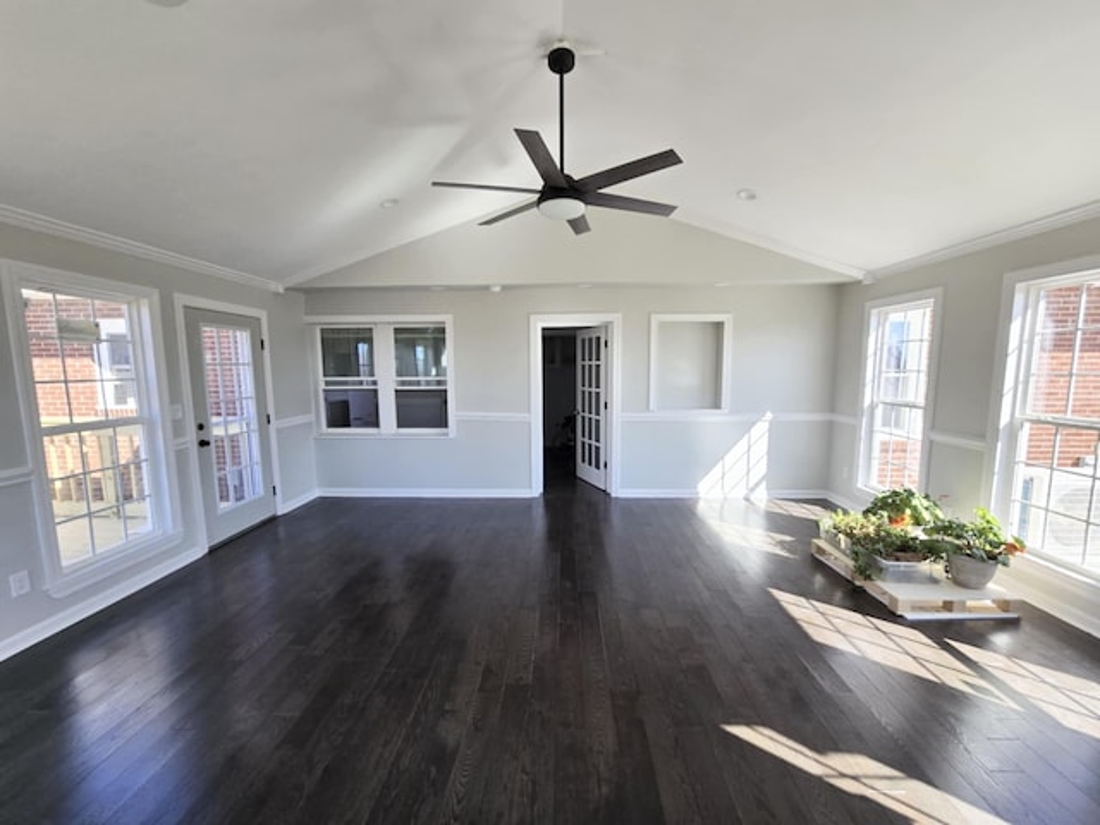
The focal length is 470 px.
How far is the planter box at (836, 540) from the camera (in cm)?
359.2
